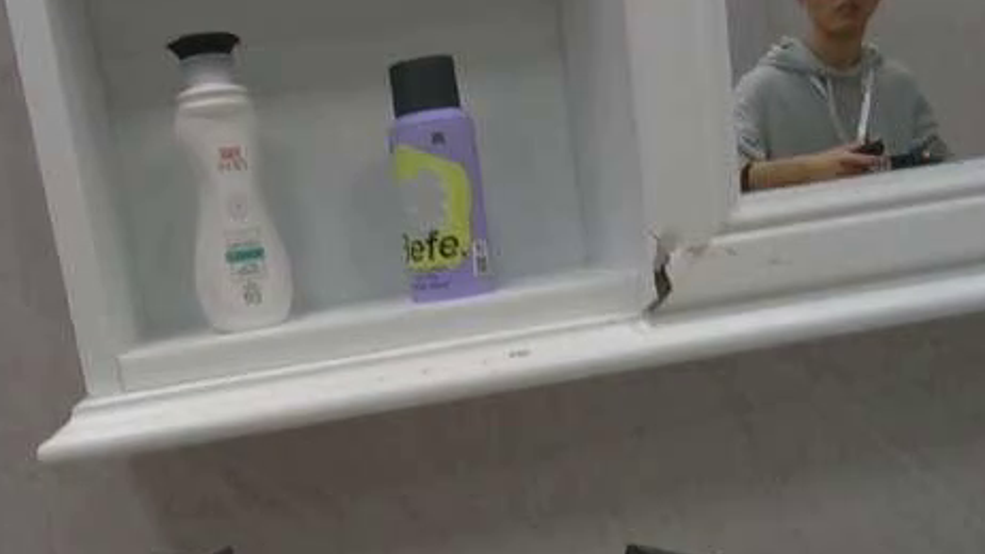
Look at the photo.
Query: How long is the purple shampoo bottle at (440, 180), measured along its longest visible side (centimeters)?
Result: 12.1 centimeters
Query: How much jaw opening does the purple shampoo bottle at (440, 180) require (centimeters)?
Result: 4.2 centimeters
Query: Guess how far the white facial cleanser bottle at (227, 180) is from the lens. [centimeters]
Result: 41.5 centimeters
